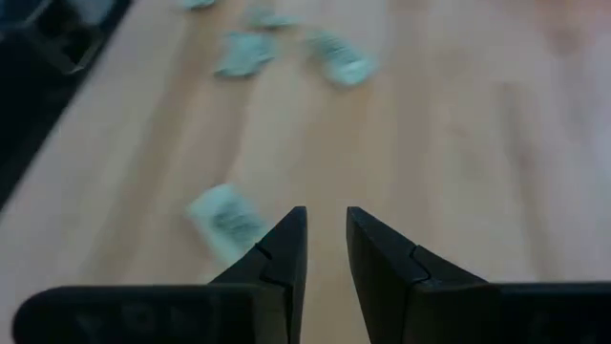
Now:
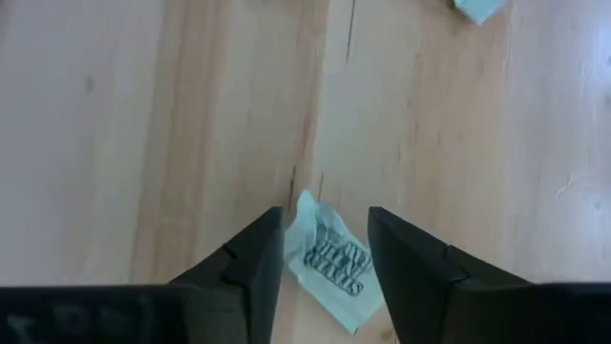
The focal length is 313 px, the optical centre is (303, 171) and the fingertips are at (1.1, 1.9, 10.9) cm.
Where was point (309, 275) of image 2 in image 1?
[218, 237]
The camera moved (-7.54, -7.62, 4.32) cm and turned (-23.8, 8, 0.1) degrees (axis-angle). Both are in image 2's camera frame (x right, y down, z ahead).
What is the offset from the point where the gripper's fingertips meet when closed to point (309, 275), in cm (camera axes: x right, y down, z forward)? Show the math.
In image 1: (218, 237)
Lens distortion: small
Corrected for the turn = (218, 237) rotated by (23.8, -8, -0.1) degrees = (168, 105)
Shift in y = 105 − 275 = -170 px
Pixels from centre = 105 − 171 = -66 px
Depth = (focal length × move down − pixels from centre × move ahead) ÷ shift = (313 × (-7.62) − (-66) × 4.32) ÷ (-170) = (-2385.06 − (-285.12)) ÷ (-170) = -2099.94 ÷ (-170) = 12.4 cm
Right of the camera = (x − centre x) × depth ÷ focal length = (309 − 303) × 12.4 ÷ 313 = 0.2 cm
Down from the camera = (y − centre y) × depth ÷ focal length = (275 − 171) × 12.4 ÷ 313 = 4.1 cm
From the fingertips = (right, down, depth) − fingertips = (0.2, 4.1, 12.4) − (1.1, 1.9, 10.9) = (-0.9, 2.2, 1.5) cm
Would the fingertips close on that exact spot? no
